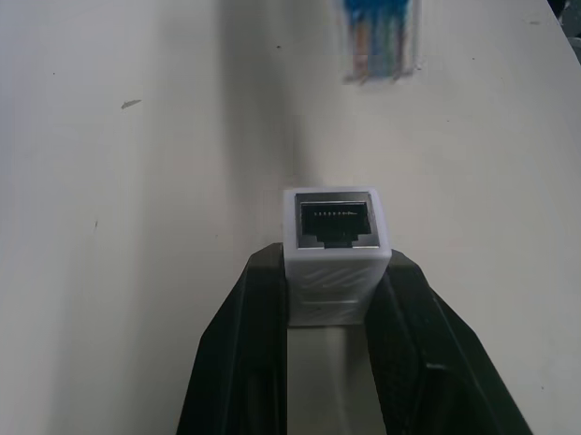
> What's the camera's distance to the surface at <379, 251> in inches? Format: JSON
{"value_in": 2.8}
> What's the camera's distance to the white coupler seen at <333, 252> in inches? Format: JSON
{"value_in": 2.8}
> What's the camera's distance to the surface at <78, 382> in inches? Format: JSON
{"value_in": 3.6}
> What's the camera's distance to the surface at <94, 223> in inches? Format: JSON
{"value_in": 4.4}
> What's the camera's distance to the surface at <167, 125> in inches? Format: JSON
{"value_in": 5.1}
